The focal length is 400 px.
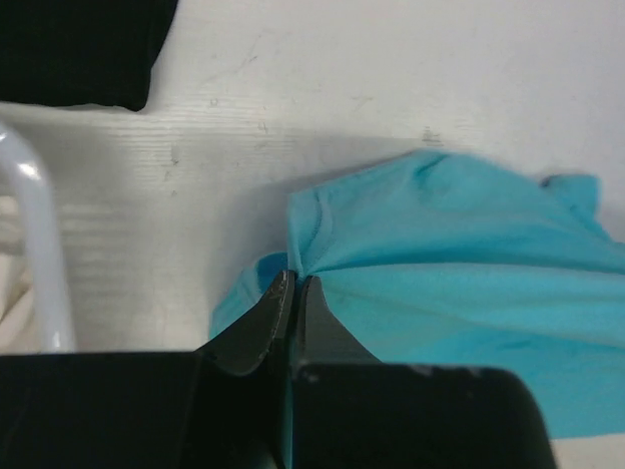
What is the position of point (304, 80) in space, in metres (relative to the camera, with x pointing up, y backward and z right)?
(0.109, -0.280, -0.005)

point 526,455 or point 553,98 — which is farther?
point 553,98

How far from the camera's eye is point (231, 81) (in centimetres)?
26.7

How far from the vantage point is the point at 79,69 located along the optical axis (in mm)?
201

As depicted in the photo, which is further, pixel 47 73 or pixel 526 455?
pixel 47 73

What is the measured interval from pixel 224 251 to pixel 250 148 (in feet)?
0.249

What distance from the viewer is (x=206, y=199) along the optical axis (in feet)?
0.910

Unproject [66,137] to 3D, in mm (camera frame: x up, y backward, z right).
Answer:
(61, -248, -156)

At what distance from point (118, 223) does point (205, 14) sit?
0.491ft

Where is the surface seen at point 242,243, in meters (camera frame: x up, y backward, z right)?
(-0.006, -0.290, -0.051)

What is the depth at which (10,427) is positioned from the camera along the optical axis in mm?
30

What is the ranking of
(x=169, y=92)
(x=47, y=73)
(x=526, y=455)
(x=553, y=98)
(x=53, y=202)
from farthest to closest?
(x=553, y=98) > (x=169, y=92) > (x=47, y=73) > (x=53, y=202) > (x=526, y=455)

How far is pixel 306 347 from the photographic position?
8.0 cm

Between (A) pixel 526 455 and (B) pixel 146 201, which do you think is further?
(B) pixel 146 201

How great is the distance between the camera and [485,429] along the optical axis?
0.029 m

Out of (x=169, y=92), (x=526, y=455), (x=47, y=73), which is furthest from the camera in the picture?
(x=169, y=92)

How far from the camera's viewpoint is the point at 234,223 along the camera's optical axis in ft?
0.937

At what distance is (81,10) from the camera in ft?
0.654

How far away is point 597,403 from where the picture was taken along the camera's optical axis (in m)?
0.389

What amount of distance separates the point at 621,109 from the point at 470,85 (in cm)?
16.2

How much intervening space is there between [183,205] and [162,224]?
0.064ft

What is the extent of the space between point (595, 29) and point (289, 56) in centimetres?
26.8

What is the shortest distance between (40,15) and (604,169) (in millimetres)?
444
